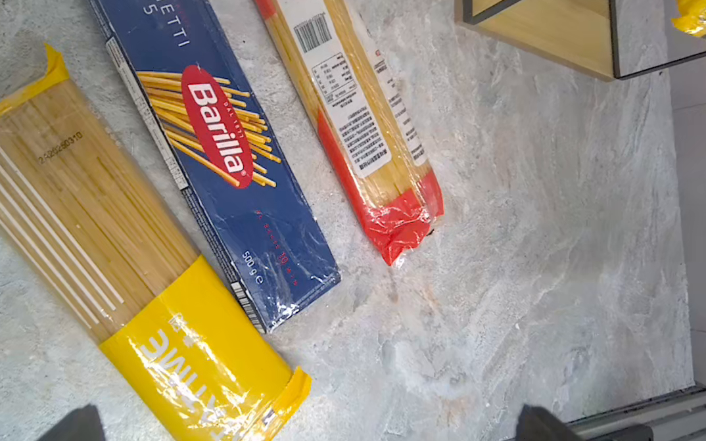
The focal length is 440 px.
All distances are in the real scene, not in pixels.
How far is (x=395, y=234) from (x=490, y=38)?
26.9 centimetres

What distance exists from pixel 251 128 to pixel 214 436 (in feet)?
0.62

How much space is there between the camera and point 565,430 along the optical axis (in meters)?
0.09

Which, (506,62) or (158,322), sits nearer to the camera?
(158,322)

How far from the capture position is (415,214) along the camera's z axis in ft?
1.30

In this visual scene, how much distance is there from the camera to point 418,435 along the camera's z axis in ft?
1.39

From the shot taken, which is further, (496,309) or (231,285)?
(496,309)

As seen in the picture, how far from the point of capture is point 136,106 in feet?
0.88

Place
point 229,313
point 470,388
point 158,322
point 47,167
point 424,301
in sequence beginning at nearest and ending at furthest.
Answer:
point 47,167, point 158,322, point 229,313, point 424,301, point 470,388

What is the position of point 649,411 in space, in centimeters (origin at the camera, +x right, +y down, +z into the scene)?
(38.2, 22.7, 63.8)

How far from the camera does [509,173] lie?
1.692 ft

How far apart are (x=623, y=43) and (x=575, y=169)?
24.7 cm

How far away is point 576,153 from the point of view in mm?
595

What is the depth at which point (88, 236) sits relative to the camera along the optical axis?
248mm

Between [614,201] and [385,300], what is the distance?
412 millimetres

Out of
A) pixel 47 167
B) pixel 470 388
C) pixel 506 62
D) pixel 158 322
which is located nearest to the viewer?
pixel 47 167

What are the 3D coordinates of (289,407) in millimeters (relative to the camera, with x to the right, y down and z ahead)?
(-46, 121, 321)

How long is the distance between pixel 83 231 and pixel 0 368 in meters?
0.09

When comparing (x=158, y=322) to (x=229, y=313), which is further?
(x=229, y=313)

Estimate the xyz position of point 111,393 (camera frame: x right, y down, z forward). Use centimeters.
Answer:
(-15.4, 10.1, 27.9)

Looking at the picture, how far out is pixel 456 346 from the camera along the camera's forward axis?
456mm

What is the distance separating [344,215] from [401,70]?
15.3cm

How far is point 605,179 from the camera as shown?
629 mm
